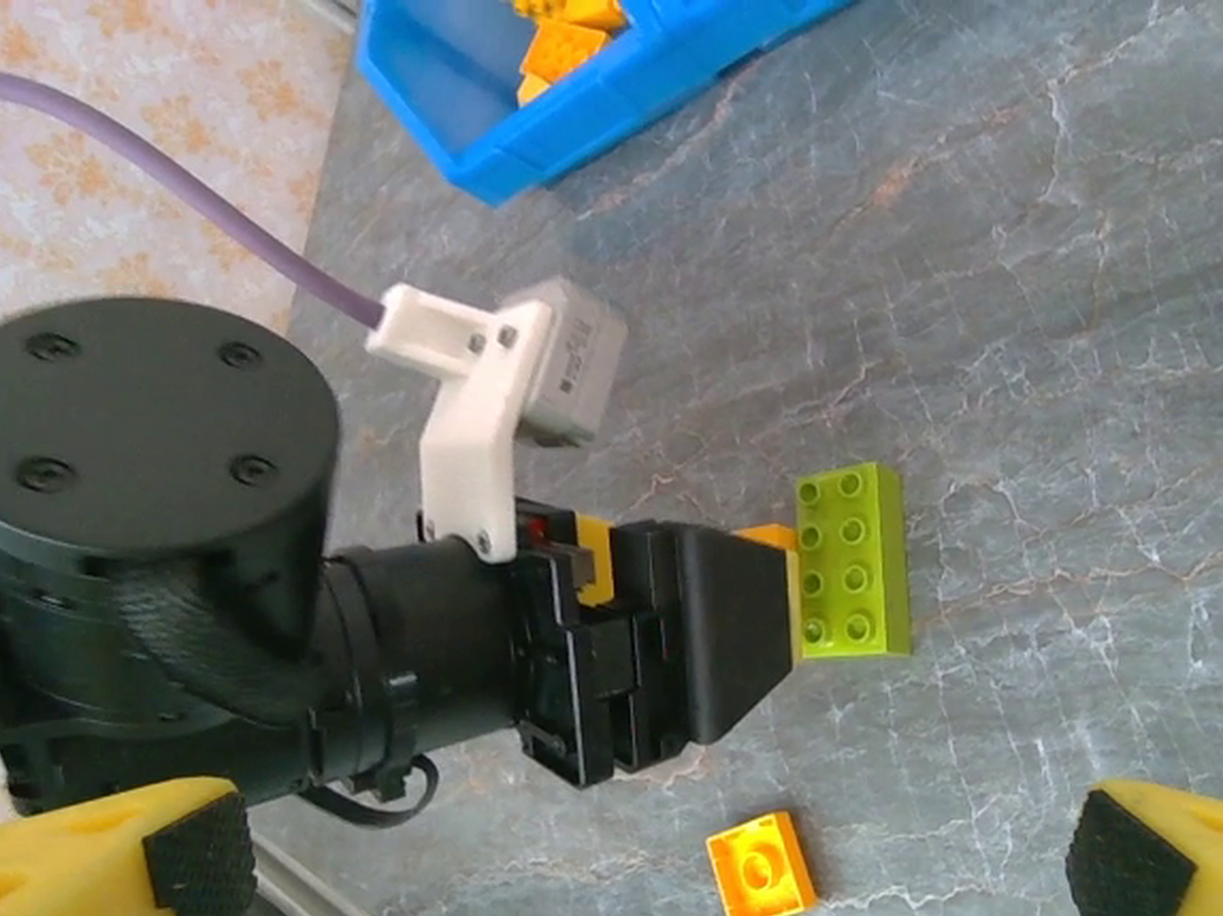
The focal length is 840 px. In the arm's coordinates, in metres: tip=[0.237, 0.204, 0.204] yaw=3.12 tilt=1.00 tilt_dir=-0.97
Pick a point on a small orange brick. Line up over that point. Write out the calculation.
Small orange brick: pixel (759, 870)
Where the gripper would land: (1128, 780)
Offset right in the picture ≈ -0.118 m
Offset up in the picture ≈ -0.031 m
Picture right, in the arm's axes = (cos(yaw), sin(yaw)) = (cos(3.12), sin(3.12)) = (-1.000, 0.022)
Picture up, in the arm's axes = (-sin(yaw), cos(yaw)) = (-0.022, -1.000)
Move = offset right × picture right + offset up × picture up = -0.118 × (-1.000, 0.022) + (-0.031) × (-0.022, -1.000) = (0.119, 0.028) m
Target = tip + move = (0.237, 0.204) + (0.119, 0.028) = (0.356, 0.232) m
Length of the move = √(0.119² + 0.028²) = 0.122 m
Lined up before the move (within 0.02 m)? 0.122 ≥ 0.02, so no
